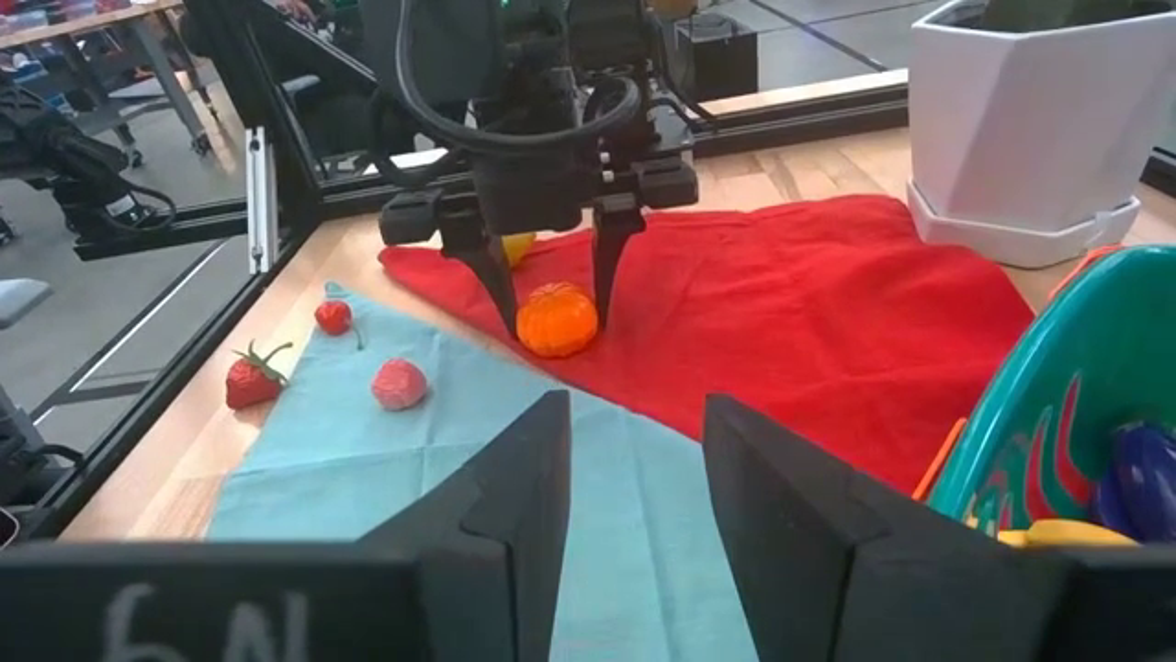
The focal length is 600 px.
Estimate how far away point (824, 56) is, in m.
3.54
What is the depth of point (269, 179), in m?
0.60
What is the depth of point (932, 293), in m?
0.35
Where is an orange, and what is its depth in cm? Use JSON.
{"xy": [557, 317], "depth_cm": 37.0}
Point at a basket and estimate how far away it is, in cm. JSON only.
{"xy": [1055, 442], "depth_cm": 22.6}
